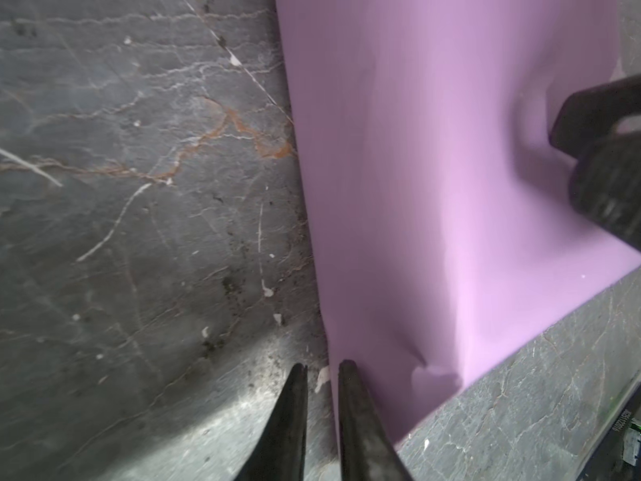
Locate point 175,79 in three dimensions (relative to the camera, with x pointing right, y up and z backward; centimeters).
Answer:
(-5.6, 5.9, -10.3)

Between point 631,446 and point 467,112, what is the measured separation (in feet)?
1.503

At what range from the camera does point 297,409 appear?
0.084m

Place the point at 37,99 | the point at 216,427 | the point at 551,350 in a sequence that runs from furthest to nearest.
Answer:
the point at 551,350 > the point at 216,427 > the point at 37,99

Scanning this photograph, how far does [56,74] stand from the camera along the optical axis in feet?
0.286

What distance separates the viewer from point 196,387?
0.358 feet

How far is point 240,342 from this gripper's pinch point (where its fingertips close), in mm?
40

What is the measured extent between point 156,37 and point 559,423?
0.398 m

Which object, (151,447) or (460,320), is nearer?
(460,320)

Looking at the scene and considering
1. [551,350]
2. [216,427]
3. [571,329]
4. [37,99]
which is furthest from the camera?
[571,329]

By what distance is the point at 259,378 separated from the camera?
120mm

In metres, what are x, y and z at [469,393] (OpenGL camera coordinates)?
(0.104, -0.099, -0.190)

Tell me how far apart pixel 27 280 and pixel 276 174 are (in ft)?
0.294

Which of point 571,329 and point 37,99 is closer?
point 37,99

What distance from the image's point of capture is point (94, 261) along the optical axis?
3.68 inches

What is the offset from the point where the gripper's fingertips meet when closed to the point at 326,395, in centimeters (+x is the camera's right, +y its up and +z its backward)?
(0.2, -2.4, -4.0)

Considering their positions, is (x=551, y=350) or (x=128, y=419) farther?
(x=551, y=350)

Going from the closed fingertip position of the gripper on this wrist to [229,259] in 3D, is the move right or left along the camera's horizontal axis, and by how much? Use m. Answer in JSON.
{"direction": "left", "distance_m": 0.039}

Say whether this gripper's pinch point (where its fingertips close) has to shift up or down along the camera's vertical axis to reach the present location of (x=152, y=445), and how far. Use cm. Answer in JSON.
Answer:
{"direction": "down", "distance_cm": 2.4}

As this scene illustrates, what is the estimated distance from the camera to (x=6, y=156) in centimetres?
8.3

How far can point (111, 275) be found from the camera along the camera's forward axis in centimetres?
9.6

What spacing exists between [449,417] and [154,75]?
0.236 m

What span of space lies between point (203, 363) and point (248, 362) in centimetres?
1.8

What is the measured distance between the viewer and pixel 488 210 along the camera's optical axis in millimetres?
66

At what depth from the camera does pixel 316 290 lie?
13.2 centimetres

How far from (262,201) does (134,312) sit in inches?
2.42

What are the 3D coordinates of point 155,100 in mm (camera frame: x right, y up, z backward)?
(-62, 50, -100)
